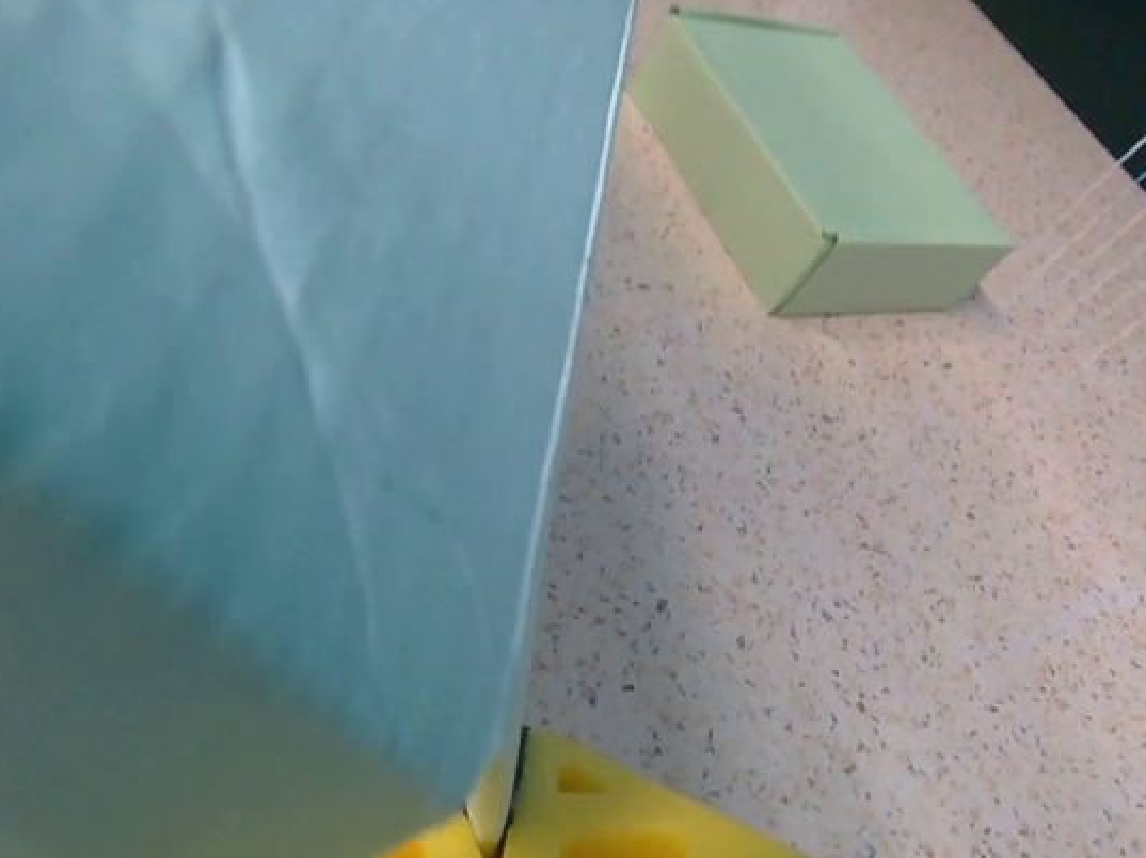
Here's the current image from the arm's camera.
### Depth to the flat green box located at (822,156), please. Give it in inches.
13.4 inches.

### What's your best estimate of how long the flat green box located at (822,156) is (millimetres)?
171 millimetres.

